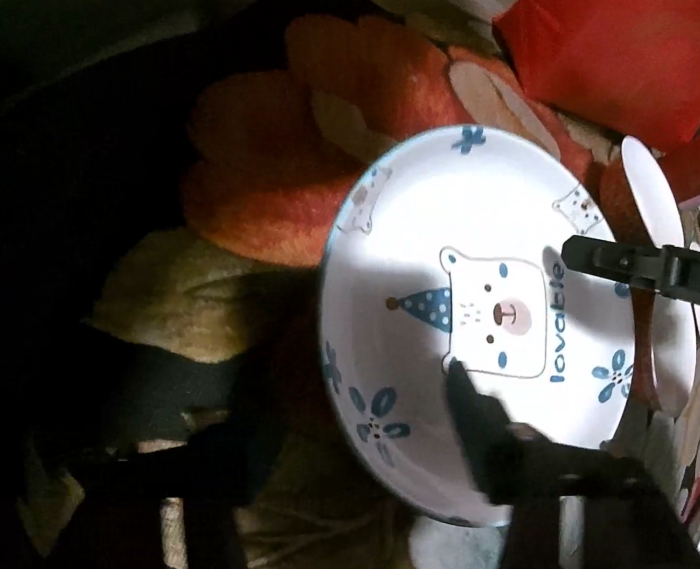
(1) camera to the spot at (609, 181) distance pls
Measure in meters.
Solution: About 0.182 meters
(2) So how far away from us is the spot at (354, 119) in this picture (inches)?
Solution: About 6.5 inches
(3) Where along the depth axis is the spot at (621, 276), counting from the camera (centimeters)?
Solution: About 11.9 centimeters
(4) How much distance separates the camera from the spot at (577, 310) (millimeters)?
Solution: About 166 millimeters
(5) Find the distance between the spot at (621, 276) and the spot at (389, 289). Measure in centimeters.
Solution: About 11.3 centimeters
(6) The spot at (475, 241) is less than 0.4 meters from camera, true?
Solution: Yes
